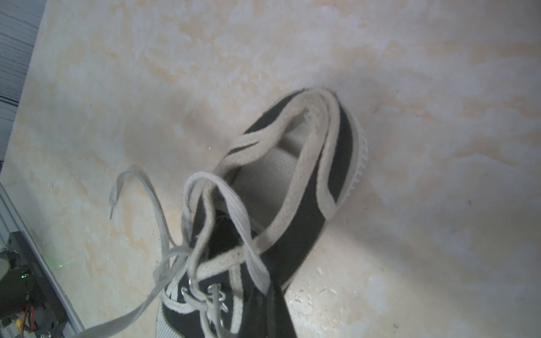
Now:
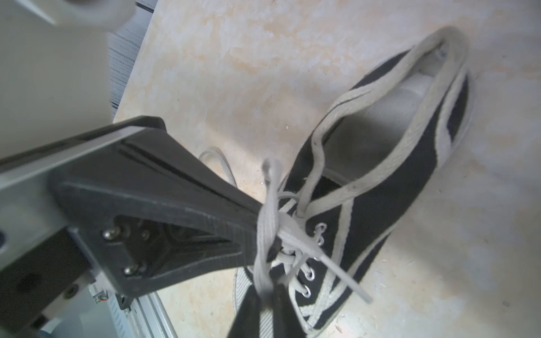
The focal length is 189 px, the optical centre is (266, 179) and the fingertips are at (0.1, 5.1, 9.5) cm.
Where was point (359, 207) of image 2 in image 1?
[247, 271]
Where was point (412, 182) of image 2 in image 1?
[301, 239]
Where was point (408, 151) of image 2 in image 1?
[289, 220]
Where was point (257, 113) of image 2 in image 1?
[179, 130]
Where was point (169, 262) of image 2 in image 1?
out of view
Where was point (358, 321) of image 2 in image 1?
out of view
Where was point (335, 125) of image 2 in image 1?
[232, 174]
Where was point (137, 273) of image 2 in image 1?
out of view
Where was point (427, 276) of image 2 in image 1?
[336, 303]
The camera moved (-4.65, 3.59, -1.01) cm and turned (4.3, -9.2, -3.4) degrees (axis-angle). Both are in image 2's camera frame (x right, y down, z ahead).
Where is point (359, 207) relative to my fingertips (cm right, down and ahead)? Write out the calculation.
Same point in image 1: (247, 271)
Lens distortion: small
Corrected for the turn = (247, 271) rotated by (-4.3, 9.2, 3.4) degrees = (271, 288)
Shift in x = 271 - 359 = -88 px
Pixels from centre = 271 - 266 = 5 px
Depth = (focal length × move right - pixels from centre × move ahead) / shift = (189 × (-4.65) - 5 × (-1.01)) / (-88) = (-878.85 - (-5.05)) / (-88) = -873.8 / (-88) = 9.9 cm
Right of the camera = (x - centre x) × depth / focal length = (359 - 266) × 9.9 / 189 = 4.9 cm
Down from the camera = (y - centre y) × depth / focal length = (207 - 179) × 9.9 / 189 = 1.5 cm
Offset = (right, down, depth) - fingertips = (4.9, 1.5, 9.9) - (0.1, 5.1, 9.5) = (4.8, -3.6, 0.4) cm
Would the fingertips close on that exact spot? no
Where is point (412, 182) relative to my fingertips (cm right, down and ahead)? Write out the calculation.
Same point in image 1: (301, 239)
Lens distortion: small
Corrected for the turn = (301, 239) rotated by (-4.3, 9.2, 3.4) degrees = (331, 261)
Shift in x = 331 - 412 = -81 px
Pixels from centre = 331 - 266 = 65 px
Depth = (focal length × move right - pixels from centre × move ahead) / shift = (189 × (-4.65) - 65 × (-1.01)) / (-81) = (-878.85 - (-65.65)) / (-81) = -813.2 / (-81) = 10.0 cm
Right of the camera = (x - centre x) × depth / focal length = (412 - 266) × 10.0 / 189 = 7.7 cm
Down from the camera = (y - centre y) × depth / focal length = (182 - 179) × 10.0 / 189 = 0.2 cm
Offset = (right, down, depth) - fingertips = (7.7, 0.2, 10.0) - (0.1, 5.1, 9.5) = (7.6, -4.9, 0.5) cm
Would the fingertips close on that exact spot? no
